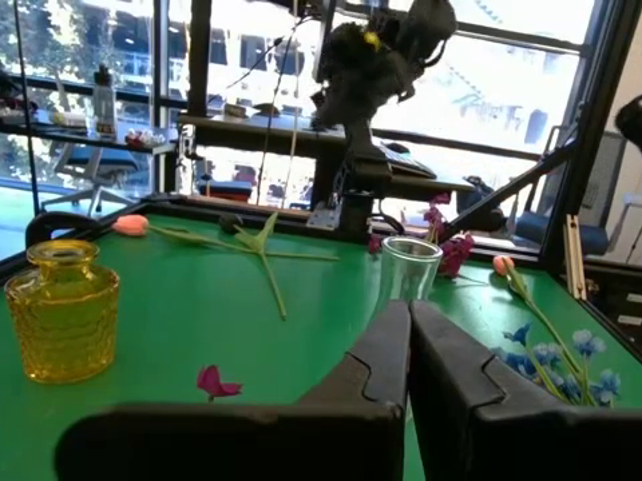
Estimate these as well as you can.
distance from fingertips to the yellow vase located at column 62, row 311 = 0.30 metres
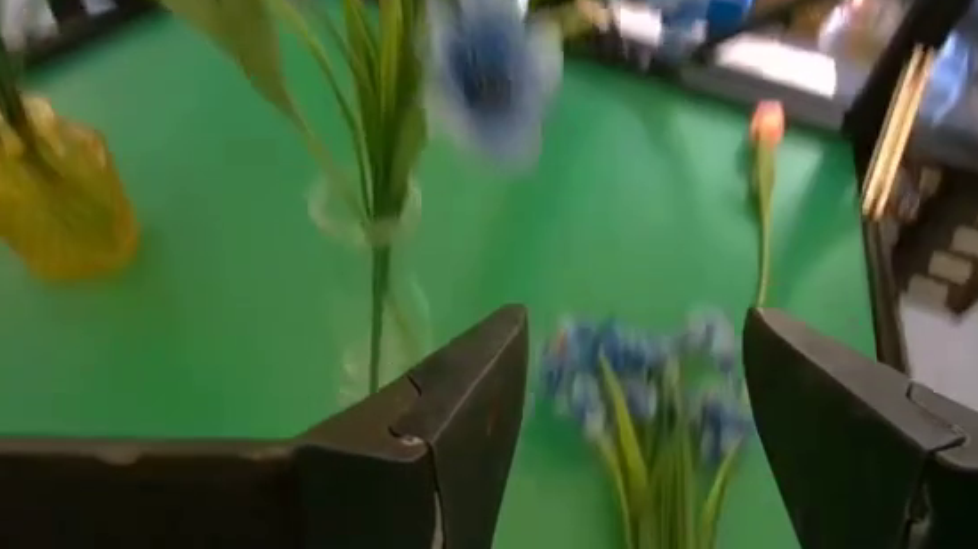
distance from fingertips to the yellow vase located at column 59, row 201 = 0.39 metres
